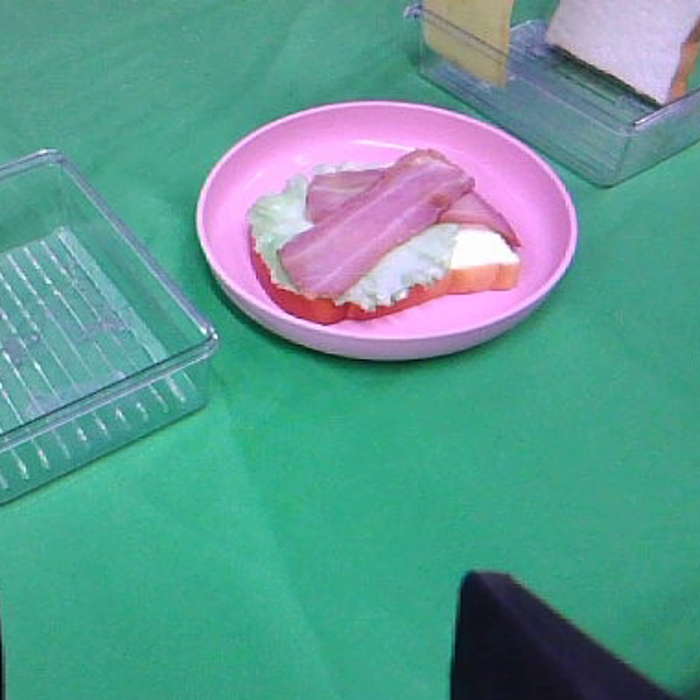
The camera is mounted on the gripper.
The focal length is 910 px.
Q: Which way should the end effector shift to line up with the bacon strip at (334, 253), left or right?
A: right
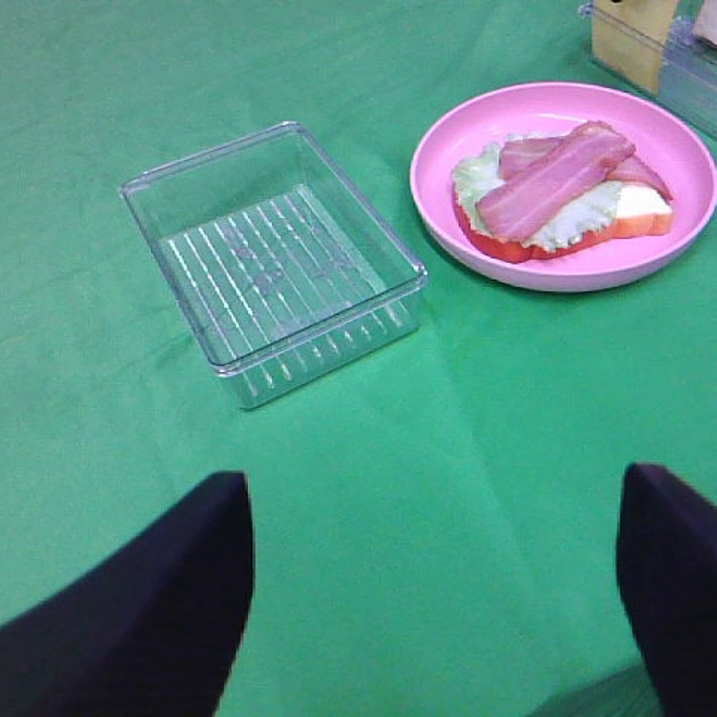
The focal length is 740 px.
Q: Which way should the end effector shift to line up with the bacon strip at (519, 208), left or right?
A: right
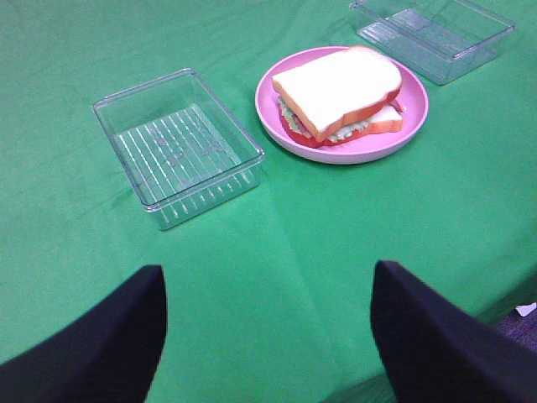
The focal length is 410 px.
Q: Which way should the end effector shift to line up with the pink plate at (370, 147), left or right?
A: right
